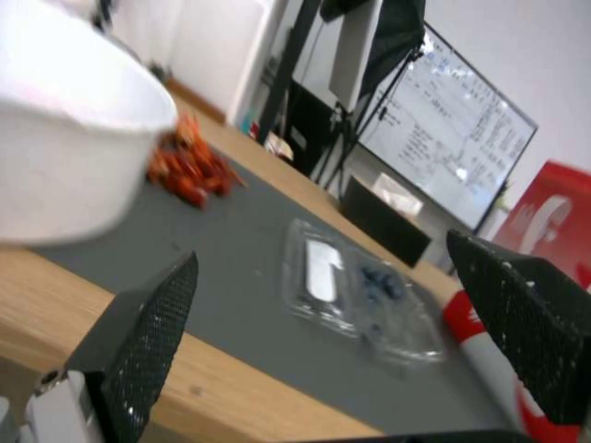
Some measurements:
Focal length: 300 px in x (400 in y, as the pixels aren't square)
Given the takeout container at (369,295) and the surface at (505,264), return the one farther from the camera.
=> The takeout container at (369,295), by depth.
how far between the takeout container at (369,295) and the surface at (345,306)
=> My estimate is 9.3 cm.
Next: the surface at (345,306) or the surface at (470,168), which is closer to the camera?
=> The closer one is the surface at (345,306).
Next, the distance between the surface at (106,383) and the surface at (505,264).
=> ~10.7 cm
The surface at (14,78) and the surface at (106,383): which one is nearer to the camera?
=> The surface at (106,383) is nearer the lens.
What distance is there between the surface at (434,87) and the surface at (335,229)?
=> My estimate is 241.5 cm.
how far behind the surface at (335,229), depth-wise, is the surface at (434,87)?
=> Looks like 193.8 cm.
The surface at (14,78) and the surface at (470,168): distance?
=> It comes to 321.2 cm.
